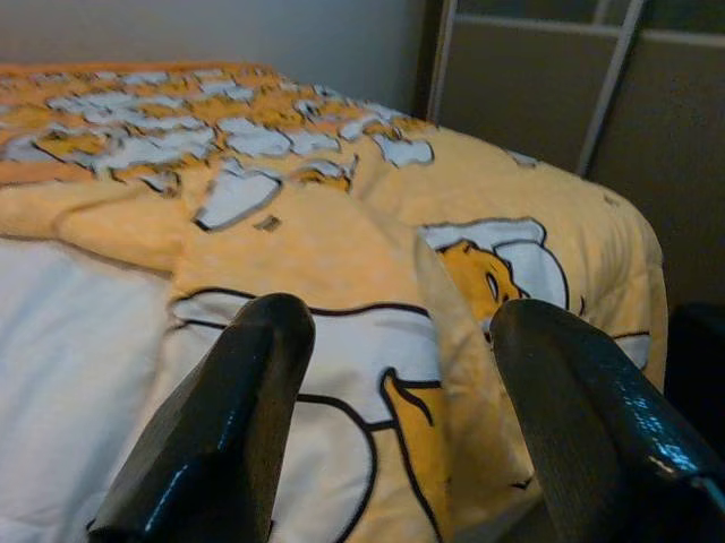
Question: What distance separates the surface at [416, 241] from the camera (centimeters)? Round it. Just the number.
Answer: 41

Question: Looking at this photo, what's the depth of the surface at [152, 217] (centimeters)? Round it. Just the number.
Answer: 46

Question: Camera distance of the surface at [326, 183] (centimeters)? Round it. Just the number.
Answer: 60

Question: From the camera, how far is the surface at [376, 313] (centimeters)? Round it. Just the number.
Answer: 35

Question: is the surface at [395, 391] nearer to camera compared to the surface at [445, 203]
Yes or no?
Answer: yes

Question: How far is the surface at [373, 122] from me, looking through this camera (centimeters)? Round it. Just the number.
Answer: 85

